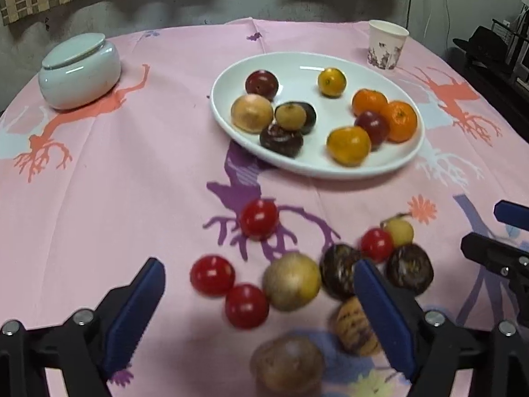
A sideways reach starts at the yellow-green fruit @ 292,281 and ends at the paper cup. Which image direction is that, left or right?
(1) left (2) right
2
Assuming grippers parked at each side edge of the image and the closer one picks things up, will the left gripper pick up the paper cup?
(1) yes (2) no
2
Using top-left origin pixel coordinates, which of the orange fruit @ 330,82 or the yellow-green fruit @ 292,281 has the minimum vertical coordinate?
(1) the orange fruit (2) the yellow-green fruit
1
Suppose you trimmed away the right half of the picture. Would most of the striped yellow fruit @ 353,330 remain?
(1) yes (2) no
2
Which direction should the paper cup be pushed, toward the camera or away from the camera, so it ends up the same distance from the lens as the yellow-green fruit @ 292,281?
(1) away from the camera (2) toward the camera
2
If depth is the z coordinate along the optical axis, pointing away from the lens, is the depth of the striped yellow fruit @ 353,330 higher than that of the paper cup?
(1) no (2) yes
1
